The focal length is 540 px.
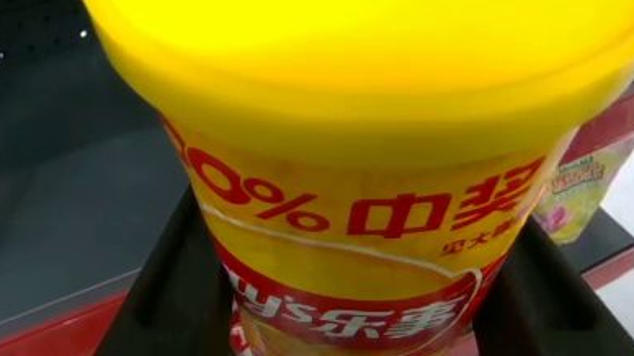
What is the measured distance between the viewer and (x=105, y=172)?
407 millimetres

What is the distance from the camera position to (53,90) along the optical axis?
1.564ft

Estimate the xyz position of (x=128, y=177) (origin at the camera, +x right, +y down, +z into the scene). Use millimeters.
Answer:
(-143, 0, 402)

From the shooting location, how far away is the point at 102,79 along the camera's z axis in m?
0.487

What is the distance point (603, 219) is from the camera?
892mm

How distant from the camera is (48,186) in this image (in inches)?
15.61

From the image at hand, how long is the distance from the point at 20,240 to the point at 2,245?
0.012 meters

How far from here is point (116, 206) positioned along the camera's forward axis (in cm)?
38.3

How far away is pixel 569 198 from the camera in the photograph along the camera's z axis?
80.4 cm

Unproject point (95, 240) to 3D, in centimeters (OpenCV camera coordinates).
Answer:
(-15.1, 4.3, 36.1)

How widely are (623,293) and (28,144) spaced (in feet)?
4.886

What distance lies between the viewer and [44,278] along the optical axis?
1.115 ft

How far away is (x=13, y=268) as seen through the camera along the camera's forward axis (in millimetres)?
346

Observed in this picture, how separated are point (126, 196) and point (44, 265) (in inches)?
2.85

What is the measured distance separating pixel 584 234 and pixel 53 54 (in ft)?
2.634

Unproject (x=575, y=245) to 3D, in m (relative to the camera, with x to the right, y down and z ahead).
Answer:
(0.409, 0.108, 0.856)

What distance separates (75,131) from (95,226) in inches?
4.39
